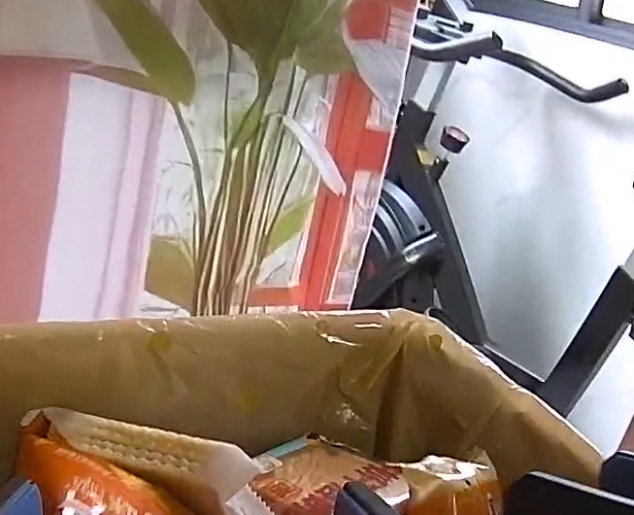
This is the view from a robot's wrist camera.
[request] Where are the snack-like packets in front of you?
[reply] Inside the brown box
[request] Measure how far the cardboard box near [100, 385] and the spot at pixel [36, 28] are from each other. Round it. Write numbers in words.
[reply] Twenty-six centimetres.
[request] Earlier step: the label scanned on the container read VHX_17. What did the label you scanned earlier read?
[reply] VHX_17
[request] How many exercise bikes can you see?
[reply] There is one exercise bike.
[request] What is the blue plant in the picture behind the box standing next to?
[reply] The plant isn't blue; it has green leaves, and it is next to a red frame.
